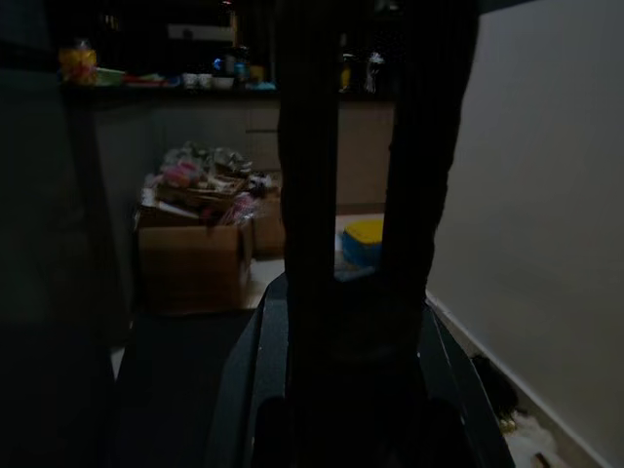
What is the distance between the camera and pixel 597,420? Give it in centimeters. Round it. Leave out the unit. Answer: 87
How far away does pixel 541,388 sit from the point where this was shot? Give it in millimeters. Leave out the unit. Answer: 1010
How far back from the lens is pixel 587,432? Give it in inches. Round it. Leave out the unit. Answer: 35
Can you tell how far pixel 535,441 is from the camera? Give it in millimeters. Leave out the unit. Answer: 932
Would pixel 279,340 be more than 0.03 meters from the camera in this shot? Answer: yes
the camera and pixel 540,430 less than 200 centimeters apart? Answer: yes
